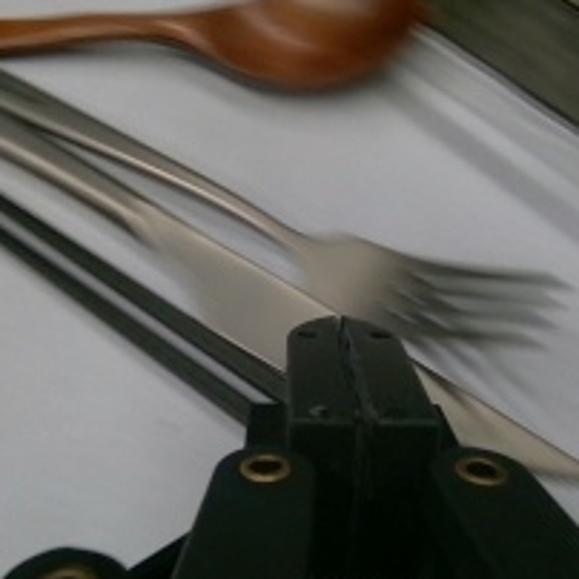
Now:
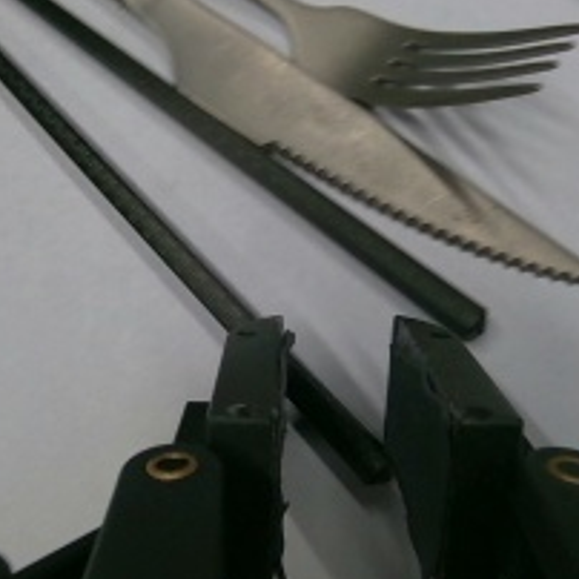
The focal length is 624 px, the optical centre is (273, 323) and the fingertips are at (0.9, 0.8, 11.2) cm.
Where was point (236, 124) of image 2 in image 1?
[263, 355]
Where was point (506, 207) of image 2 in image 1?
[507, 416]
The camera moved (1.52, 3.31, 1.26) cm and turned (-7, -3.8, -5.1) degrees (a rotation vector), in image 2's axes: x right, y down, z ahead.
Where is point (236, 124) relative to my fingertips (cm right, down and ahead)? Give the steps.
Match in image 1: (263, 355)
Lens distortion: small
Corrected for the turn = (263, 355) rotated by (7, 3.8, 5.1) degrees = (305, 280)
Disparity in y = 280 - 124 = 156 px
Pixels from centre = 280 - 323 = -43 px
Depth = (focal length × move down - pixels from centre × move ahead) / disparity = (624 × 3.31 - (-43) × 1.26) / 156 = (2065.44 - (-54.18)) / 156 = 2119.62 / 156 = 13.6 cm
Right of the camera = (x - centre x) × depth / focal length = (236 - 273) × 13.6 / 624 = -0.8 cm
Down from the camera = (y - centre y) × depth / focal length = (124 - 323) × 13.6 / 624 = -4.3 cm
Offset = (right, down, depth) - fingertips = (-0.8, -4.3, 13.6) - (0.9, 0.8, 11.2) = (-1.7, -5.1, 2.4) cm
Would the fingertips close on that exact spot? no
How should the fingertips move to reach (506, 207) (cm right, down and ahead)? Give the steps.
Match in image 1: (507, 416)
Lens distortion: small
Corrected for the turn = (507, 416) rotated by (7, 3.8, 5.1) degrees = (546, 363)
Disparity in y = 363 - 207 = 156 px
Pixels from centre = 363 - 323 = 40 px
Depth = (focal length × move down - pixels from centre × move ahead) / disparity = (624 × 3.31 - 40 × 1.26) / 156 = (2065.44 - 50.4) / 156 = 2015.04 / 156 = 12.9 cm
Right of the camera = (x - centre x) × depth / focal length = (506 - 273) × 12.9 / 624 = 4.8 cm
Down from the camera = (y - centre y) × depth / focal length = (207 - 323) × 12.9 / 624 = -2.4 cm
Offset = (right, down, depth) - fingertips = (4.8, -2.4, 12.9) - (0.9, 0.8, 11.2) = (3.9, -3.2, 1.7) cm
Would the fingertips close on that exact spot? no
